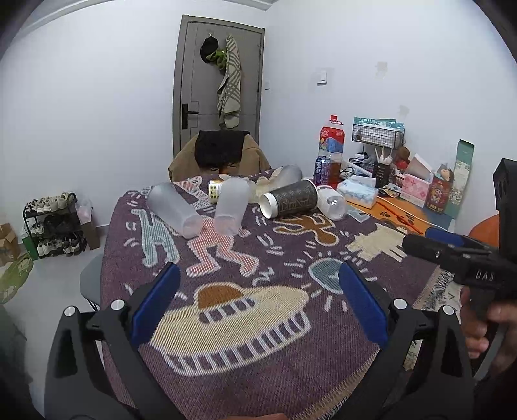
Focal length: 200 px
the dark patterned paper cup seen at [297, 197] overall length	15.2 cm
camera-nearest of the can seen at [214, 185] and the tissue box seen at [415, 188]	the can
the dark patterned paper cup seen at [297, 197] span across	6.9 cm
